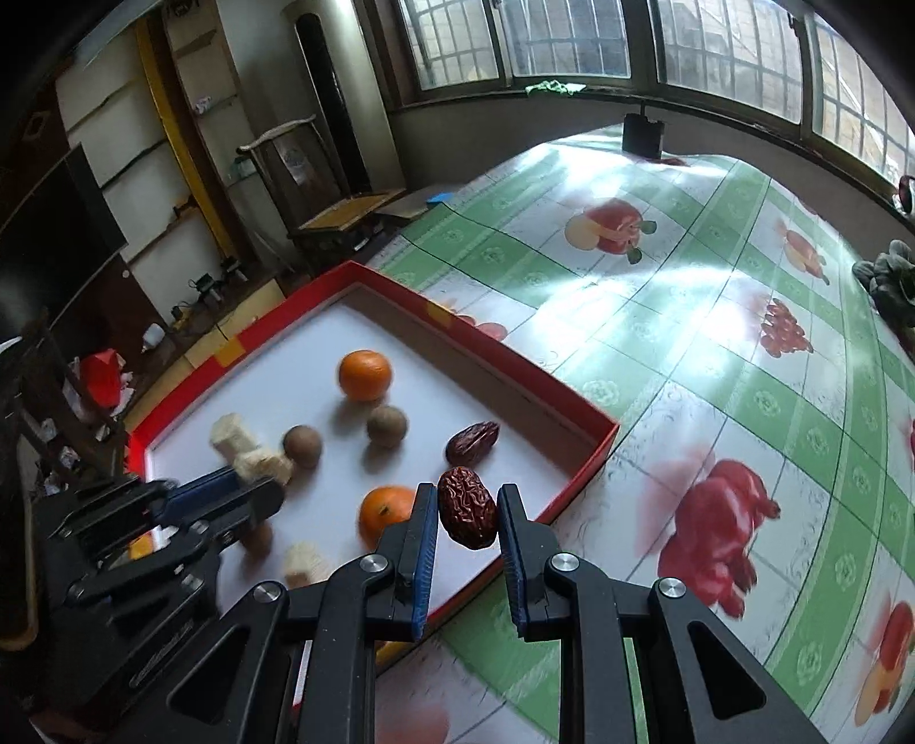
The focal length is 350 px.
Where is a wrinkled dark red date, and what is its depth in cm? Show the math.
Position in the image: (468, 515)
Endpoints: (443, 473), (488, 545)
Size in pixels = √((488 - 443)² + (545 - 473)²) = 85 px
True size ≈ 2.9 cm
Depth = focal length · true size / size in pixels = 350 · 2.9 / 85 = 11.9 cm
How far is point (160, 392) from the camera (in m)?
1.239
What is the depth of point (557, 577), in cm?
7.5
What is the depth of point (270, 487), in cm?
14.0
